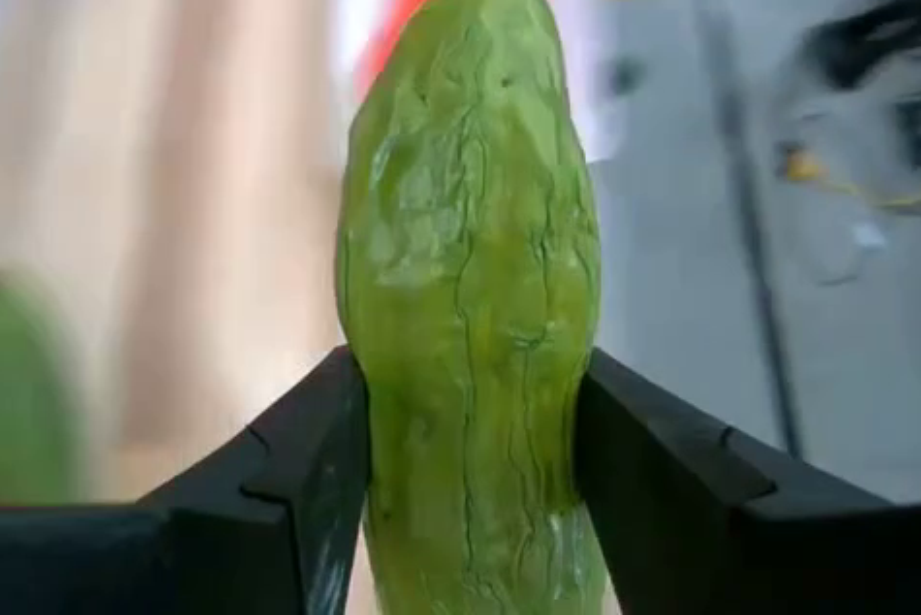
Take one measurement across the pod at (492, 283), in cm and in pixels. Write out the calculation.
Physical size ≈ 3.9 cm
Edge pixels: (336, 287), (599, 281)
Size in the image = √((599 - 336)² + (287 - 281)²) = 263 px
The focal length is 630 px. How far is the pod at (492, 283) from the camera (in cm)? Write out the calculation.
Depth = focal length × physical size / size in the image = 630 × 3.9 / 263 = 9.3 cm
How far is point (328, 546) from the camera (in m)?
0.078
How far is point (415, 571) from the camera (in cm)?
9.7
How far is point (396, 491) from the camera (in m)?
0.096
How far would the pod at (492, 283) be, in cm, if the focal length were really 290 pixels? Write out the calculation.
Depth = focal length × physical size / size in the image = 290 × 3.9 / 263 = 4.3 cm
